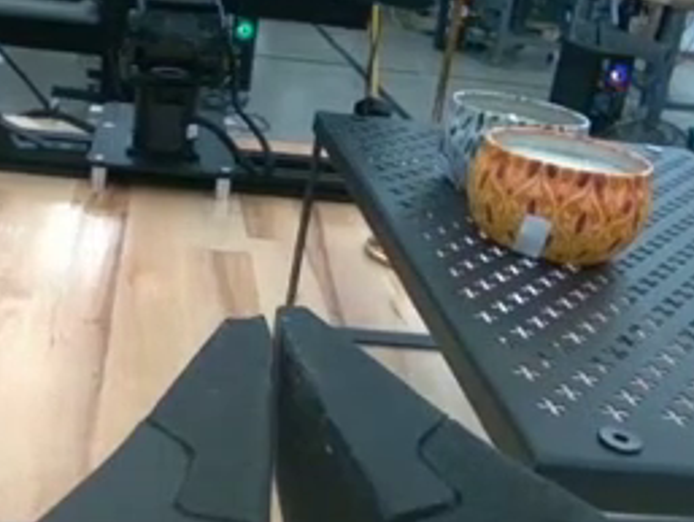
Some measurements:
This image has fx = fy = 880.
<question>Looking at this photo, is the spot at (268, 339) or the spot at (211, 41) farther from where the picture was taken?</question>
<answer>The spot at (211, 41).</answer>
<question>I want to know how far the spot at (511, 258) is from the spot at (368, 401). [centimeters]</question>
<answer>~24.5 cm.</answer>
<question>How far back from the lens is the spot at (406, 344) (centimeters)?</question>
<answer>~54.8 cm.</answer>
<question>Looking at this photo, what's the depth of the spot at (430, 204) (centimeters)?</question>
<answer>~36.2 cm.</answer>
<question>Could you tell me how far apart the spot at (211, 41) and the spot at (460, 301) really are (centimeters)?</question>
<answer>~48.9 cm.</answer>
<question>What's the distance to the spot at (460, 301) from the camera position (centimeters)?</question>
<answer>~27.7 cm.</answer>
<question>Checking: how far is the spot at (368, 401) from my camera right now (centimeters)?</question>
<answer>~8.1 cm.</answer>
